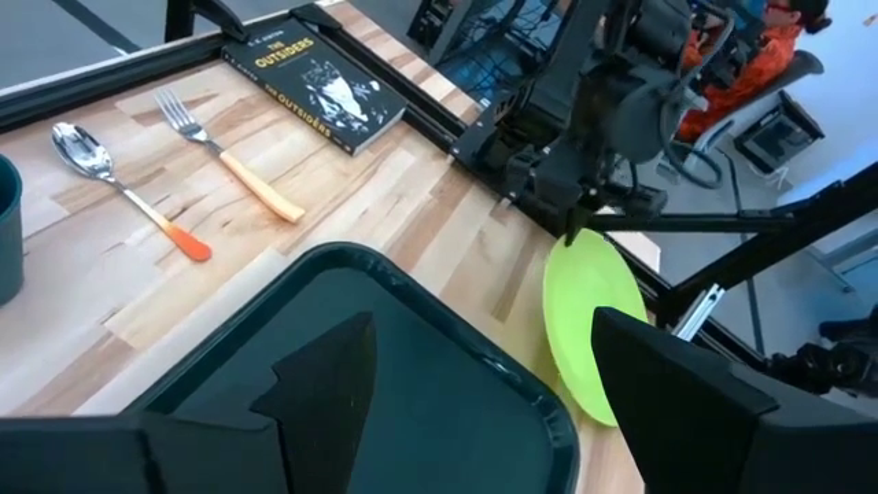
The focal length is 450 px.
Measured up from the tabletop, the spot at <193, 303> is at 0 in.
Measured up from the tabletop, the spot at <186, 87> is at 0 in.
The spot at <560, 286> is 2 in above the tabletop.
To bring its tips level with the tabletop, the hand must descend 12 in.
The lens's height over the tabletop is 15 in.
